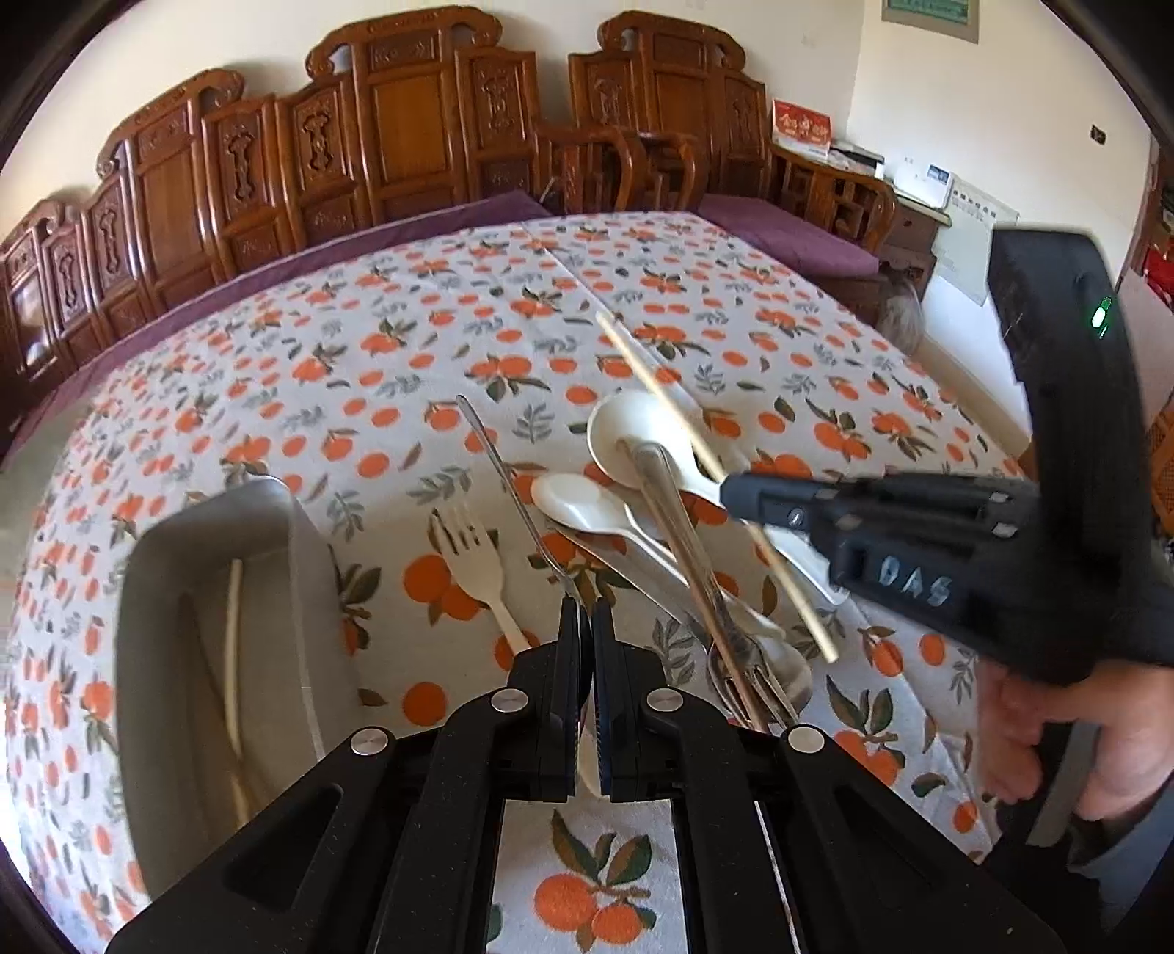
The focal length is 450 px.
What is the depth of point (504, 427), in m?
0.28
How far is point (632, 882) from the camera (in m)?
0.13
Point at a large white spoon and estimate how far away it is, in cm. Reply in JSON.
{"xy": [634, 433], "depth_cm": 26.2}
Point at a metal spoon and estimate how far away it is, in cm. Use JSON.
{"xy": [507, 478], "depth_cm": 25.6}
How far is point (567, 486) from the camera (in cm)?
23.6
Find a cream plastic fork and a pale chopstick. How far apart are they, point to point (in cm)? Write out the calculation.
Cream plastic fork: at (470, 544), depth ≈ 22.8 cm
Pale chopstick: at (233, 646), depth ≈ 17.4 cm
Offset in the image plane ≈ 13.7 cm
Depth offset = 22.8 - 17.4 = 5.4 cm
Straight-line distance = sqrt(offset in the image plane^2 + depth offset^2) = sqrt(13.7^2 + 5.4^2) = 14.7 cm
